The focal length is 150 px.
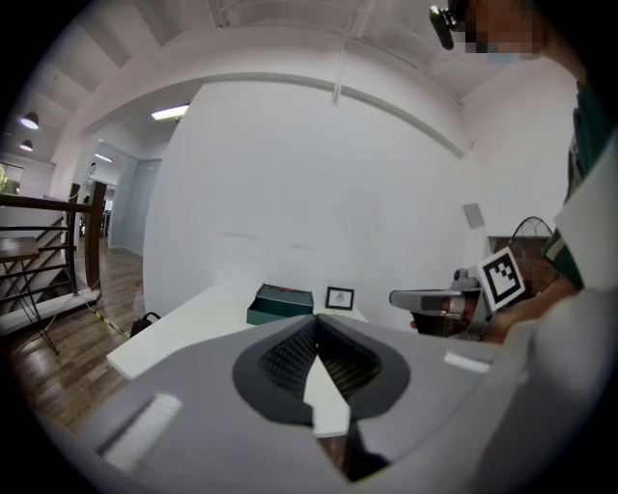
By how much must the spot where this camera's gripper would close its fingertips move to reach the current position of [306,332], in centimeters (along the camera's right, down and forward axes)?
(-1.1, 0.6, -1.9)

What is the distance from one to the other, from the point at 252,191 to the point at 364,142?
0.711 m

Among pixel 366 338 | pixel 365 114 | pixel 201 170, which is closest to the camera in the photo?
pixel 366 338

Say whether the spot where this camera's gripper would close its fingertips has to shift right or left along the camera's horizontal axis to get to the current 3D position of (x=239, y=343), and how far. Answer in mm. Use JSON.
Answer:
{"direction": "left", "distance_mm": 43}

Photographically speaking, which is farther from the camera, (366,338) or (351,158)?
(351,158)

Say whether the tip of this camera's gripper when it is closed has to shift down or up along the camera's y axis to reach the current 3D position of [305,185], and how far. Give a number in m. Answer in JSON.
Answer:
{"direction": "up", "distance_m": 0.361}

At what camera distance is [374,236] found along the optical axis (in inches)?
30.16

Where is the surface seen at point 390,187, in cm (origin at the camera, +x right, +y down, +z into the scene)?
(47.0, -34.7, 77.0)

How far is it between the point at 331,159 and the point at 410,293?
2.499ft

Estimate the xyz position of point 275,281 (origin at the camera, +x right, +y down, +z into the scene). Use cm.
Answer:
(-17.9, 17.8, 70.9)

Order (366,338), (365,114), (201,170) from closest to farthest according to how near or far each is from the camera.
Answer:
(366,338), (201,170), (365,114)

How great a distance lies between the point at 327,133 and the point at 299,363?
0.965m

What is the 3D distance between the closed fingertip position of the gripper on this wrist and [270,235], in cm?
63.2

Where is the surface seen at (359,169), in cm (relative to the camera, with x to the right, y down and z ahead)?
(27.1, -43.2, 74.1)

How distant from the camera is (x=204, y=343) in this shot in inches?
2.05

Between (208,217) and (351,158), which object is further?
(351,158)

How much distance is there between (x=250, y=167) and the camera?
67.0 centimetres

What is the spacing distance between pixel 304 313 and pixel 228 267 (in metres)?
0.442

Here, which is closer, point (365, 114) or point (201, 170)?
point (201, 170)

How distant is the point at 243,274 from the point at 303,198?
0.489 metres

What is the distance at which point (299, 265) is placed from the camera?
0.722m

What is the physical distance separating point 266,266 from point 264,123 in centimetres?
81.1

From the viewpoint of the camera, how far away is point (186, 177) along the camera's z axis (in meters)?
0.625

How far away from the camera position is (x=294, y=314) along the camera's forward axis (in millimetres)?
559

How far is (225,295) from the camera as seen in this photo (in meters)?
0.598

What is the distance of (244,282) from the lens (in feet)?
2.264

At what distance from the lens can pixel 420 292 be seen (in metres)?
0.179
